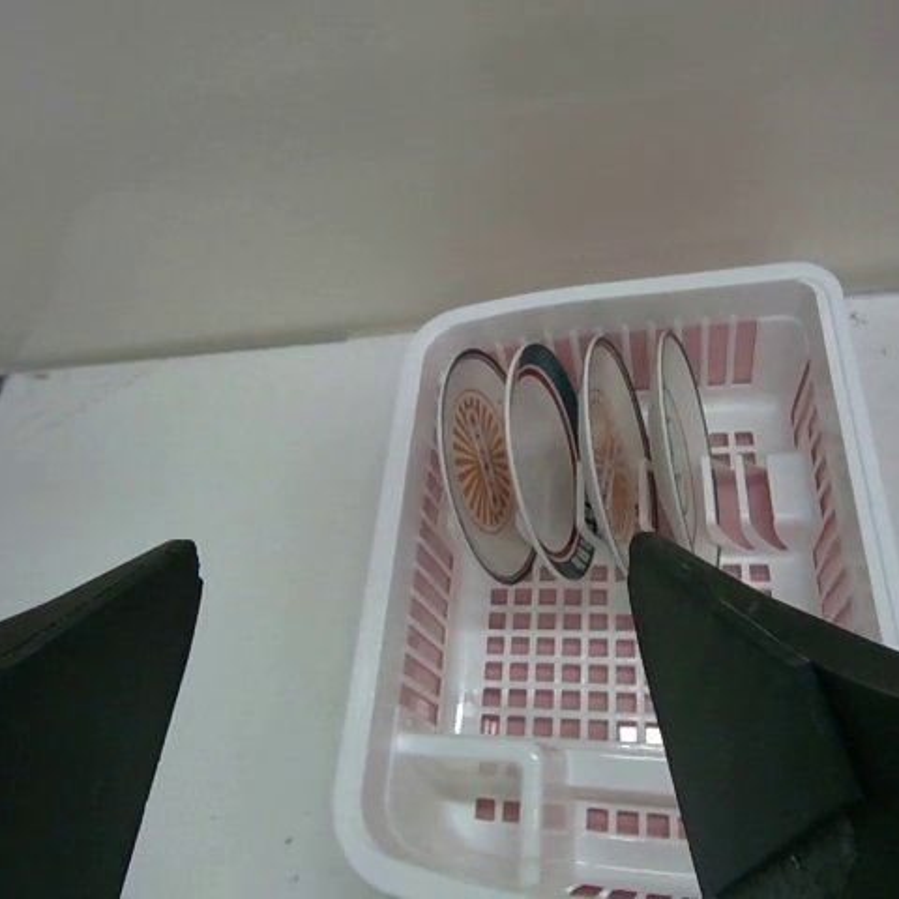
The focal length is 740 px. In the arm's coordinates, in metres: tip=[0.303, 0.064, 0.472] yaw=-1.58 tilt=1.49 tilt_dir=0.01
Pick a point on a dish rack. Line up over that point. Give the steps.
Dish rack: at (502, 763)
Where the gripper would land: (613, 844)
Error right in the image ~ -0.053 m
Error up in the image ~ 0.036 m
Image right, in the arm's axes = (cos(yaw), sin(yaw)) = (cos(-1.58), sin(-1.58)) = (-0.009, -1.000)
Image up, in the arm's axes = (-sin(yaw), cos(yaw)) = (1.000, -0.009)
Move = error right * image right + error up * image up = -0.053 * (-0.009, -1.000) + 0.036 * (1.000, -0.009) = (0.036, 0.053) m
New position = tip + move = (0.303, 0.064) + (0.036, 0.053) = (0.339, 0.117) m
Length of the move = sqrt(0.036**2 + 0.053**2) = 0.064 m
Lined up already (within 0.02 m)? 0.064 >= 0.02, so no
